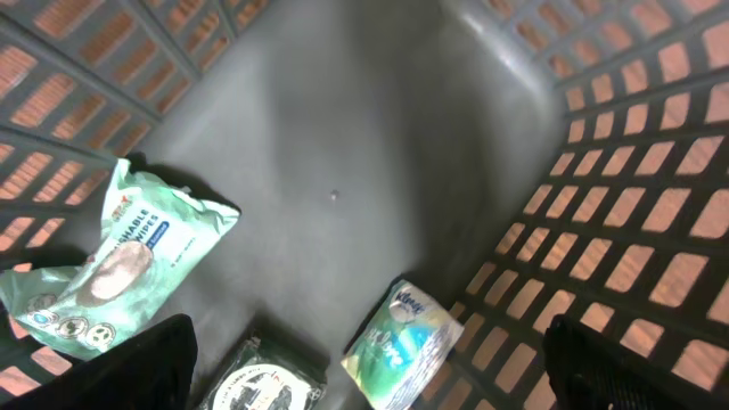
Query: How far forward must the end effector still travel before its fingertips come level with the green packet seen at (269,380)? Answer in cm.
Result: 9.0
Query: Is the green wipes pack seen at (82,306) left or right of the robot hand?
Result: left
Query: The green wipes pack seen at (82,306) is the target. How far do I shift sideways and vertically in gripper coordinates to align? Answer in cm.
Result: left: 15.6, down: 6.7
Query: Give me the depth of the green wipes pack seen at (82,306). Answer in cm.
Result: 20.2
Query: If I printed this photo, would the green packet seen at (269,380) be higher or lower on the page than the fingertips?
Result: lower
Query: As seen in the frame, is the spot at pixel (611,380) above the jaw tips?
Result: no
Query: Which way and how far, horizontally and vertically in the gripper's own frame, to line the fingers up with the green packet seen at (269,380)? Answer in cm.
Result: left: 6.2, down: 13.1
